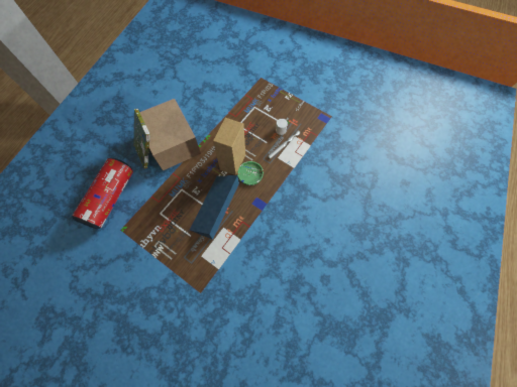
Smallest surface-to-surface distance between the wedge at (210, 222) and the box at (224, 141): 1.5 cm
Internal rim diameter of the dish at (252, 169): 5.0 cm
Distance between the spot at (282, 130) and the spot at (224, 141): 17.4 cm
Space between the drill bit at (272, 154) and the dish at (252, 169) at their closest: 2.7 cm
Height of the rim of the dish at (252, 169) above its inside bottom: 0.6 cm
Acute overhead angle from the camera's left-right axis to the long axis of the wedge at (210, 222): 68 degrees
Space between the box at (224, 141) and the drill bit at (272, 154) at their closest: 4.8 cm
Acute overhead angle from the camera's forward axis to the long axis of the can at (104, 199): 18 degrees
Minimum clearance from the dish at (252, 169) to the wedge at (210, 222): 0.6 cm
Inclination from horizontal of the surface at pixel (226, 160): 90 degrees
